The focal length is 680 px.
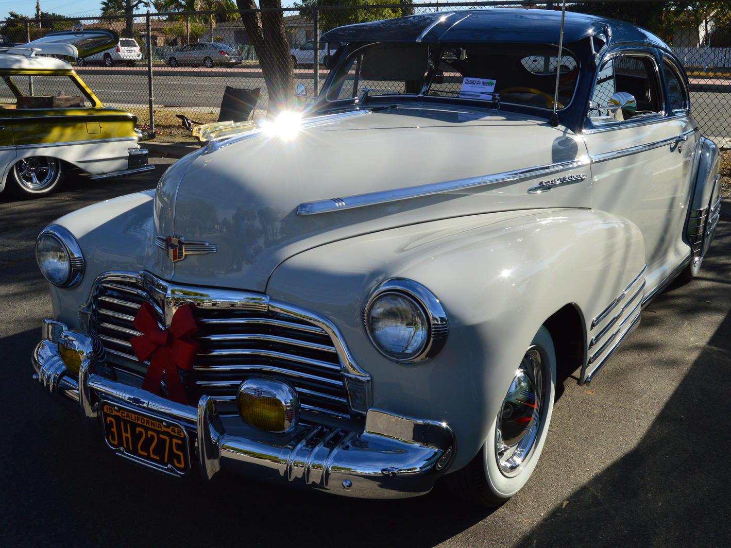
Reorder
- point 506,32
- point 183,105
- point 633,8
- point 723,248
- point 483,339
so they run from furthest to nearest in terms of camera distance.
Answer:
point 633,8, point 183,105, point 723,248, point 506,32, point 483,339

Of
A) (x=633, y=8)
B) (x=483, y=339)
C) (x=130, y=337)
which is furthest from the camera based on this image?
(x=633, y=8)

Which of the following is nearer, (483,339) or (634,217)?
(483,339)

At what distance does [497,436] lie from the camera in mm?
2320

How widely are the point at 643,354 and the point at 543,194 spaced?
144 centimetres

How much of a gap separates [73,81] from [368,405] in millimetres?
7258

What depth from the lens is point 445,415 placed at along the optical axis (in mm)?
1993

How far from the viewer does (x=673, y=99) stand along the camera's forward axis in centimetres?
418

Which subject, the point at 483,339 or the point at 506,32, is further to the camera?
the point at 506,32

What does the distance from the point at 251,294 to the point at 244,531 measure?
83cm

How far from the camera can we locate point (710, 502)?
2467mm

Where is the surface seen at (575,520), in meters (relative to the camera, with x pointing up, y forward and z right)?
(-0.87, 2.39, 0.74)

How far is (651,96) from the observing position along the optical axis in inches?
158

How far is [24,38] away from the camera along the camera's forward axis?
1404 centimetres

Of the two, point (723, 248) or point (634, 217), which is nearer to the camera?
point (634, 217)

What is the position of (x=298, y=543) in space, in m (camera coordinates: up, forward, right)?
(-0.91, 2.30, -0.23)

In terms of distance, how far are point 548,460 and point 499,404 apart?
2.75 ft

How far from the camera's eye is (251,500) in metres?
2.52

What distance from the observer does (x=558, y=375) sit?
2.96 m

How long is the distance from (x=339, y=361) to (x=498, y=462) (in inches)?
27.8

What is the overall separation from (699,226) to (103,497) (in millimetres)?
3738

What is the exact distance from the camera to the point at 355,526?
94.0 inches

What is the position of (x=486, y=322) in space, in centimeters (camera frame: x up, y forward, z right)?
(-14, 198, 35)
